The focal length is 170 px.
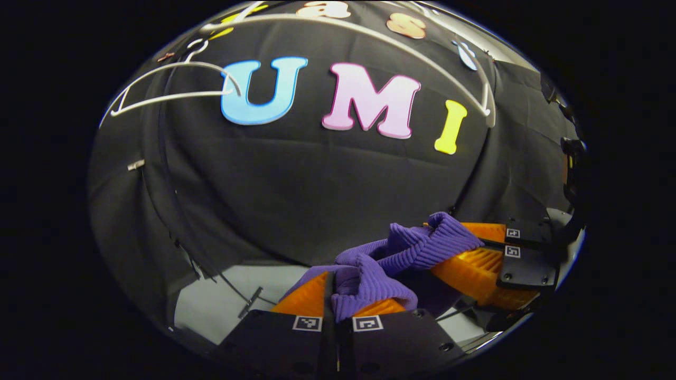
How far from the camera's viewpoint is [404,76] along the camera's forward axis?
435 mm

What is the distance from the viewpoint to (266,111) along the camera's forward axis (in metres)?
0.449

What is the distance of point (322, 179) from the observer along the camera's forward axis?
58.5cm

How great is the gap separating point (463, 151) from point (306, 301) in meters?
0.845

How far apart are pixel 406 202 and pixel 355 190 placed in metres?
0.244

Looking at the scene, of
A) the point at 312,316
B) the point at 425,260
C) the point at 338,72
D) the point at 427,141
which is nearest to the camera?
the point at 312,316

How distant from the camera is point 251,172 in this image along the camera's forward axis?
21.34 inches

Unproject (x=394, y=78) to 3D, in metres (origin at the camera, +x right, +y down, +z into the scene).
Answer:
(0.201, -0.459, 0.440)

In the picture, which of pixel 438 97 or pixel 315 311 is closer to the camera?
pixel 315 311

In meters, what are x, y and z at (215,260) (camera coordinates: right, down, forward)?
(-0.697, 0.439, 0.712)

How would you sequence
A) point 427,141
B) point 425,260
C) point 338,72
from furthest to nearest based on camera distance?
point 427,141, point 338,72, point 425,260

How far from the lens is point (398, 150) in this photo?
56.2cm

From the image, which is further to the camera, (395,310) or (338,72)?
(338,72)

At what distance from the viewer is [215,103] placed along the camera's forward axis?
0.391m

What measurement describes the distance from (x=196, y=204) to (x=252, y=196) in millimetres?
318

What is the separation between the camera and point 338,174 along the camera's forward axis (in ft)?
1.920

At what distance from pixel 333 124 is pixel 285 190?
0.308 m

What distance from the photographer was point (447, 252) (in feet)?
0.336

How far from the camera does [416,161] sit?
1.936 feet

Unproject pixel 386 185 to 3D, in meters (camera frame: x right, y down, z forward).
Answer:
(0.187, -0.033, 0.624)

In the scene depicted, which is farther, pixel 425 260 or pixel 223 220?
pixel 223 220

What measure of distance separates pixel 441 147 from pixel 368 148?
326 millimetres

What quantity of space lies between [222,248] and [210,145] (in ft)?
1.908
